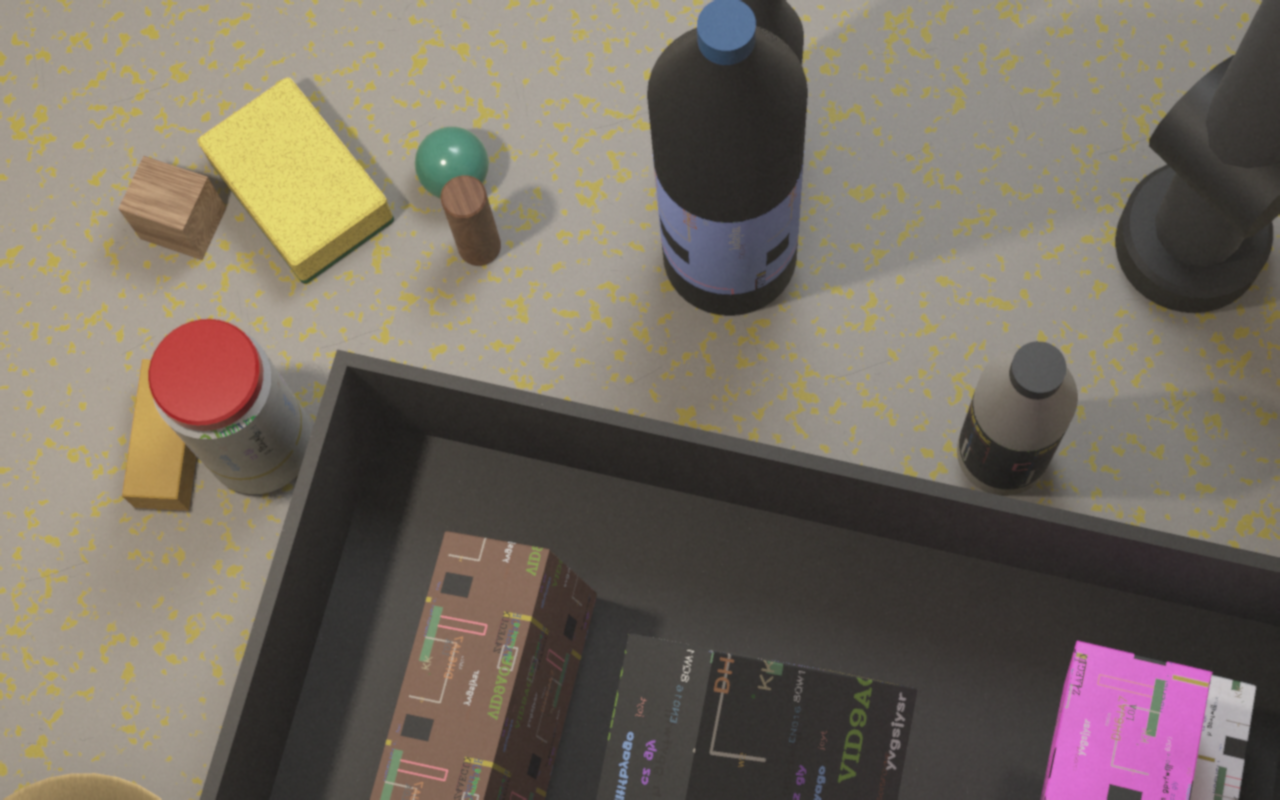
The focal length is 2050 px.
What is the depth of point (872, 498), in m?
1.195
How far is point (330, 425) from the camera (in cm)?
119.3
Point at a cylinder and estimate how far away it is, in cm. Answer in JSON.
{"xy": [471, 220], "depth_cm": 127.2}
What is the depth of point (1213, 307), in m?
1.300
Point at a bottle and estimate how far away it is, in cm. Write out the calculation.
Pixel: (728, 160)
Edge pixels: (653, 158), (803, 158)
Apparent span = 803 - 653 = 150 px
Actual span: about 8.4 cm
Distance = focal length * actual span / apparent span = 2050 * 8.4 / 150 = 114.8 cm
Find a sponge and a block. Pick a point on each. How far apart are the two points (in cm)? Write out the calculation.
Sponge: at (296, 180), depth: about 133.0 cm
Block: at (172, 207), depth: about 131.2 cm
Difference across the image: about 7.9 cm
Depth difference = 133.0 - 131.2 = 1.8 cm
Straight-line distance = sqrt(difference across the image^2 + depth difference^2) = sqrt(7.9^2 + 1.8^2) = 8.1 cm
